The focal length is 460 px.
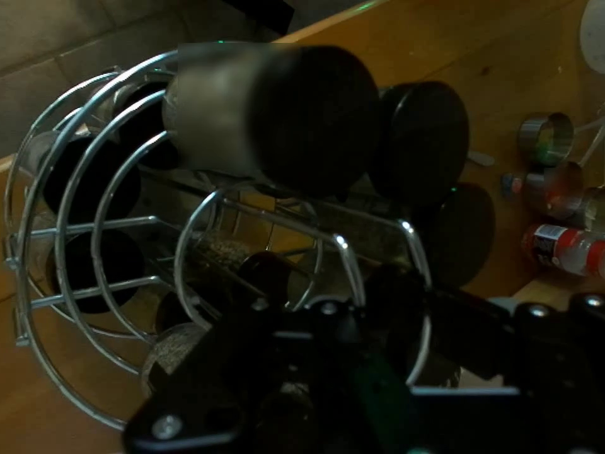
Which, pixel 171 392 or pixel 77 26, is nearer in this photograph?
pixel 171 392

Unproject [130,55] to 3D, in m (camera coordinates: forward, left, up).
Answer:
(1.115, 0.410, 0.410)

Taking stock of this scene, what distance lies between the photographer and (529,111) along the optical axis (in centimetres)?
54.3

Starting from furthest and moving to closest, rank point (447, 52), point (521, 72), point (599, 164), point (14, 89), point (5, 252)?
point (14, 89) > point (599, 164) > point (521, 72) > point (447, 52) > point (5, 252)

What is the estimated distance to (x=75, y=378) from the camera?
37.4cm

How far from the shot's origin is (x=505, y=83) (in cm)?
51.7

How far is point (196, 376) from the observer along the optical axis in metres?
0.098

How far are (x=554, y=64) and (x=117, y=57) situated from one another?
3.107ft

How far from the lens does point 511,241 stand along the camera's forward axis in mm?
572

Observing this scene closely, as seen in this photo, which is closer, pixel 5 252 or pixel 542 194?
pixel 5 252

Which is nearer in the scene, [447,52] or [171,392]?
[171,392]

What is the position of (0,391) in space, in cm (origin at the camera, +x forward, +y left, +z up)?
(35.1, 22.6, -12.3)

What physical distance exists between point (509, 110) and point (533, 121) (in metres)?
0.038

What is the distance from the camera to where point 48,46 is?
40.94 inches

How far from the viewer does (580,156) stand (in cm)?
58.4

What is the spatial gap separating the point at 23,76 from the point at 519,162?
1027 millimetres

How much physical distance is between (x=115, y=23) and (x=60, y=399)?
97.3 centimetres

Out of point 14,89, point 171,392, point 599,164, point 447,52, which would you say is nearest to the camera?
point 171,392

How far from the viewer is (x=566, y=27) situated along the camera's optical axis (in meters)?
0.543

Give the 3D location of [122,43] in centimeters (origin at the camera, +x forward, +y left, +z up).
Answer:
(110.2, 42.4, 43.4)

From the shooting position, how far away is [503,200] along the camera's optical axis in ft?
1.813

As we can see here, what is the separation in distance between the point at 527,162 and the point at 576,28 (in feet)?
0.556
